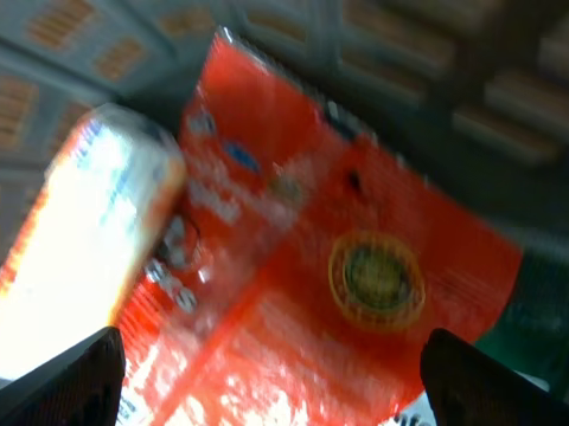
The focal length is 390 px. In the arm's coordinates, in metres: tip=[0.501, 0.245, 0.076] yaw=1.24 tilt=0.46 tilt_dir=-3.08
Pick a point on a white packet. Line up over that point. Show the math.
White packet: at (77, 247)
Spot straight below the gripper: (275, 330)
Offset right in the image ≈ -0.049 m
Offset up in the image ≈ 0.025 m
Image right, in the arm's axes = (cos(yaw), sin(yaw)) = (cos(1.24), sin(1.24)) = (0.325, 0.946)
Image up, in the arm's axes = (-sin(yaw), cos(yaw)) = (-0.946, 0.325)
Move = offset right × image right + offset up × image up = -0.049 × (0.325, 0.946) + 0.025 × (-0.946, 0.325) = (-0.040, -0.038) m
New position = tip + move = (0.501, 0.245) + (-0.040, -0.038) = (0.461, 0.207) m
Distance to move = √((-0.040)² + (-0.038)²) = 0.055 m
Lined up already (within 0.02 m)? 0.055 ≥ 0.02, so no
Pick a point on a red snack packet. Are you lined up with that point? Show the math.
Red snack packet: at (338, 260)
Spot straight below the gripper: (275, 330)
Offset right in the image ≈ 0.017 m
Offset up in the image ≈ 0.019 m
Image right, in the arm's axes = (cos(yaw), sin(yaw)) = (cos(1.24), sin(1.24)) = (0.325, 0.946)
Image up, in the arm's axes = (-sin(yaw), cos(yaw)) = (-0.946, 0.325)
Move = offset right × image right + offset up × image up = 0.017 × (0.325, 0.946) + 0.019 × (-0.946, 0.325) = (-0.012, 0.022) m
New position = tip + move = (0.501, 0.245) + (-0.012, 0.022) = (0.489, 0.267) m
Distance to move = √((-0.012)² + 0.022²) = 0.025 m
Lined up (within 0.02 m)? 0.025 ≥ 0.02, so no
